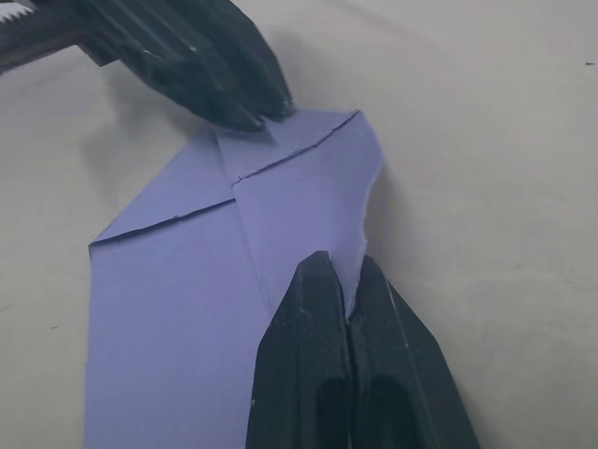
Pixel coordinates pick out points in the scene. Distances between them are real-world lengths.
Could you work out the distance between point column 276, row 211 and point column 263, row 189?
The straight-line distance between point column 276, row 211 and point column 263, row 189 is 0.4 inches.
What's the distance to point column 471, row 249 from the camera position?
From where the picture was taken, point column 471, row 249 is about 4.1 inches away.
how far is point column 112, row 239 from point column 60, row 358 in real life
Measured in 3D, the distance from point column 60, row 358 to point column 112, row 239 is 1.5 inches.
Distance of point column 112, row 239 from camera < 10 inches? True or false?
true
I'd like the distance from the camera to point column 263, row 189.
Relative to the camera, point column 263, row 189 sits at a depth of 4.7 inches.
Tell me the distance from the viewpoint to point column 224, row 316.
The depth at point column 224, row 316 is 3.9 inches.
